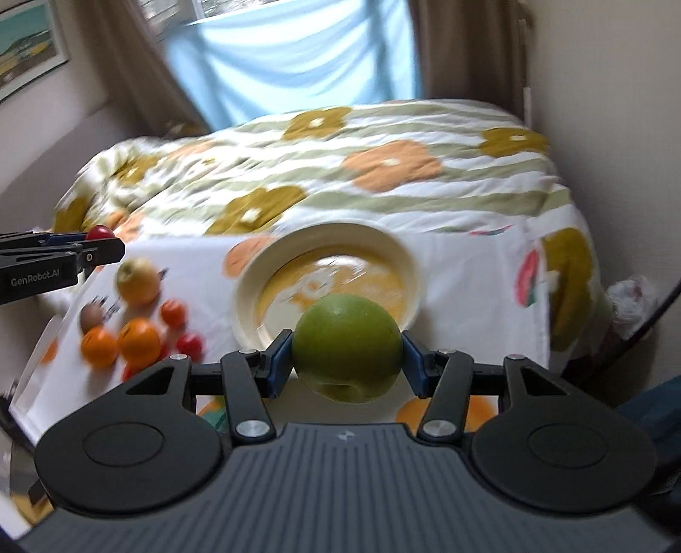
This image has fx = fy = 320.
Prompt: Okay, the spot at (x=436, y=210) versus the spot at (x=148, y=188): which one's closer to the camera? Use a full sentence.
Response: Of the spot at (x=436, y=210) and the spot at (x=148, y=188), the lower depth value goes to the spot at (x=436, y=210).

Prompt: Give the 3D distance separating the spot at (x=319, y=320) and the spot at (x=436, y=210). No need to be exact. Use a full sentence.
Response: The spot at (x=319, y=320) and the spot at (x=436, y=210) are 63 cm apart.

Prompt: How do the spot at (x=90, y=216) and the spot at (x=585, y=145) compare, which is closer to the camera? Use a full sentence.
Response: Of the spot at (x=585, y=145) and the spot at (x=90, y=216), the one nearer the lens is the spot at (x=585, y=145).

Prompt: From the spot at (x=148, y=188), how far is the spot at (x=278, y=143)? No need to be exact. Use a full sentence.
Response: Measured in 3D, the distance from the spot at (x=148, y=188) to the spot at (x=278, y=143) is 57 cm.

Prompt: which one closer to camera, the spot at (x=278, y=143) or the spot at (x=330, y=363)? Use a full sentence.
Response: Of the spot at (x=278, y=143) and the spot at (x=330, y=363), the camera is closer to the spot at (x=330, y=363).

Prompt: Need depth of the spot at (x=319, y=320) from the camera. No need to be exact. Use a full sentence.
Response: The distance between the lens and the spot at (x=319, y=320) is 12 cm.

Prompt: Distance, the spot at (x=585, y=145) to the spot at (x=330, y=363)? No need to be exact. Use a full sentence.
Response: A string stretched from the spot at (x=585, y=145) to the spot at (x=330, y=363) would measure 106 cm.

